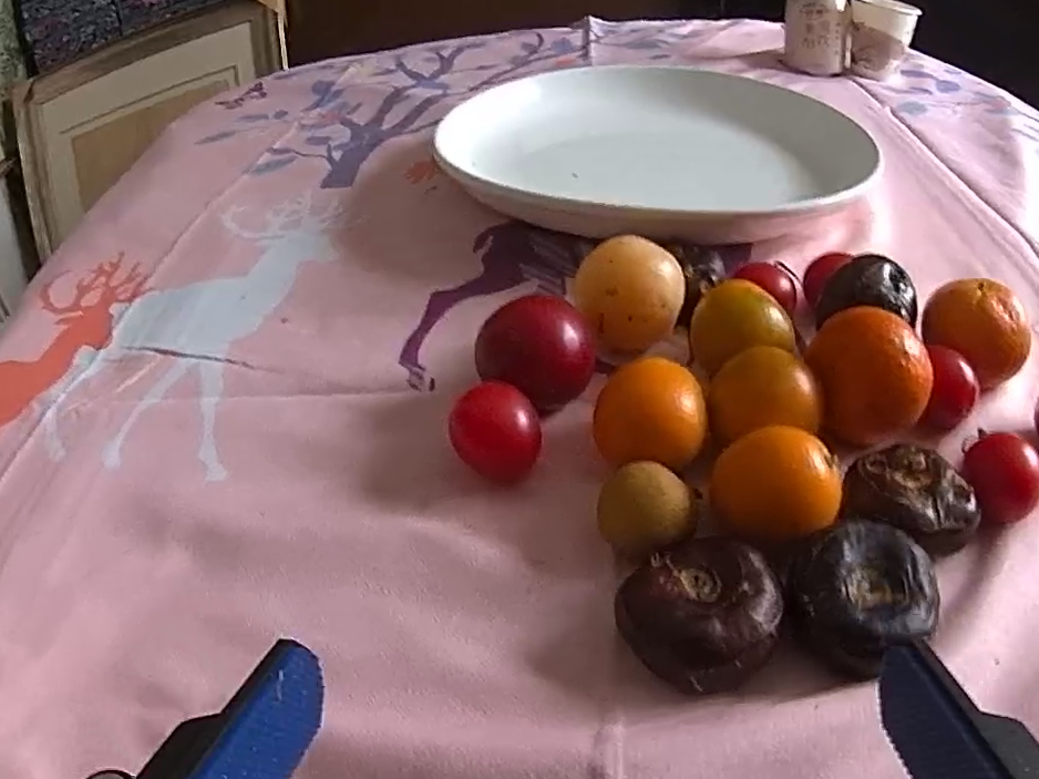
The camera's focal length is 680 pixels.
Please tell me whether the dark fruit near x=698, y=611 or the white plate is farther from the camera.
white plate
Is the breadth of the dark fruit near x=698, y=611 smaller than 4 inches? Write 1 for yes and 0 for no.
1
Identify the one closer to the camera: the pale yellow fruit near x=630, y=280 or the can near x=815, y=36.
pale yellow fruit
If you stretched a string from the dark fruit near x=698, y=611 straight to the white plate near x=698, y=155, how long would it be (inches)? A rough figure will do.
13
